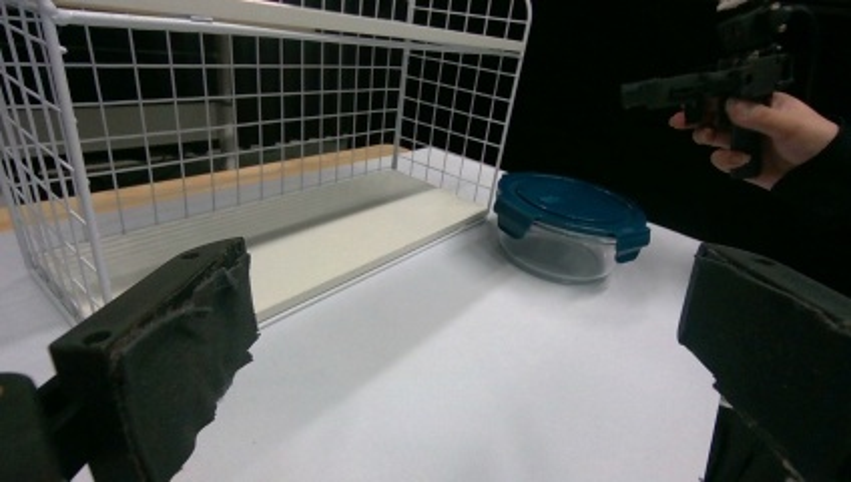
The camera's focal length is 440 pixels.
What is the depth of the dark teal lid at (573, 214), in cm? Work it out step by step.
Actual span ≈ 14.6 cm
Edge pixels: (497, 197), (650, 232)
Span in the image = sqrt((650 - 497)^2 + (232 - 197)^2) = 157 px
Distance = focal length * actual span / span in the image = 440 * 14.6 / 157 = 40.9 cm
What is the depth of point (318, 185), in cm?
51.7
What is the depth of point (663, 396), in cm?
30.0
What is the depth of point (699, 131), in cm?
44.1
